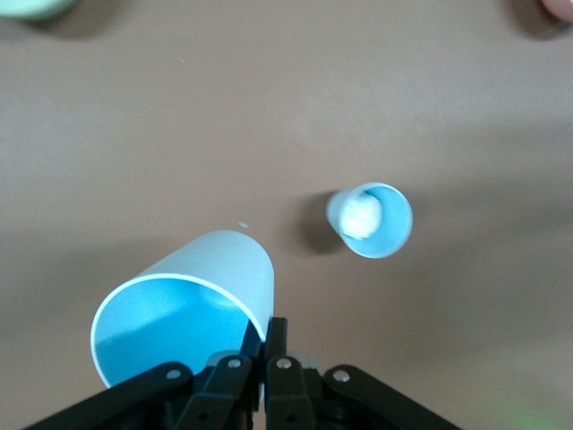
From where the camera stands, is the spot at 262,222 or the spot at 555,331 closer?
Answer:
The spot at 262,222
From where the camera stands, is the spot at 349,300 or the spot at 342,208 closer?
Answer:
The spot at 342,208
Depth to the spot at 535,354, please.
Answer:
Approximately 521 mm
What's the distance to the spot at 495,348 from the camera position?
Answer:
Approximately 506 mm
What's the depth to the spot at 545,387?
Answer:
Approximately 535 mm
